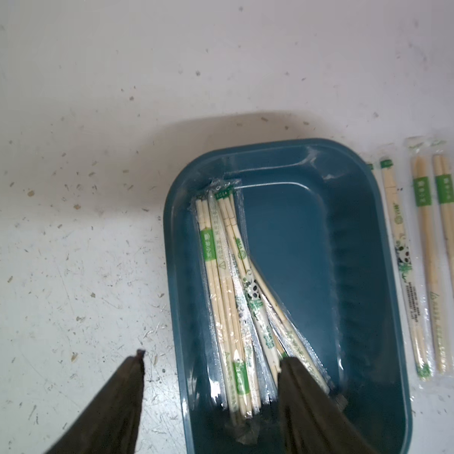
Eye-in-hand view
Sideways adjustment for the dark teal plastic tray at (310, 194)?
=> Right 9.7 centimetres
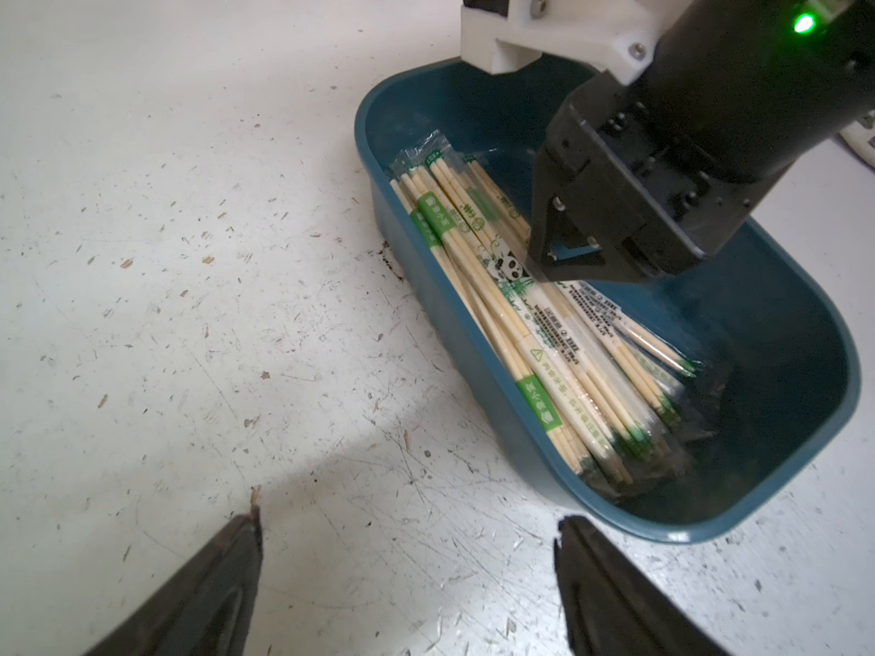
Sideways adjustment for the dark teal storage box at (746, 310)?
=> Right 18.3 centimetres
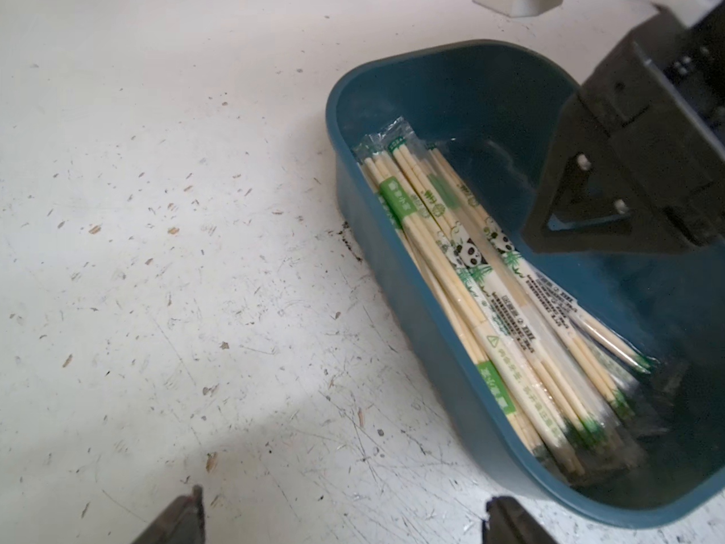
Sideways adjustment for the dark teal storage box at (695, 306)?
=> Right 19.5 centimetres
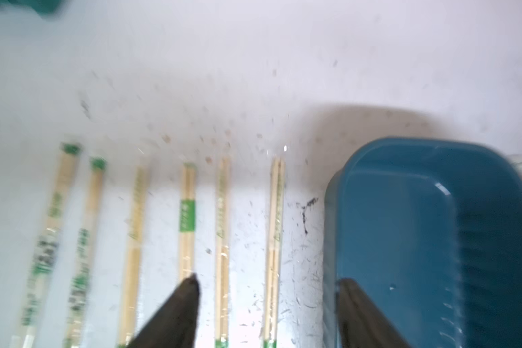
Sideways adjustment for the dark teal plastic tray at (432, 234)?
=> Right 16.8 centimetres
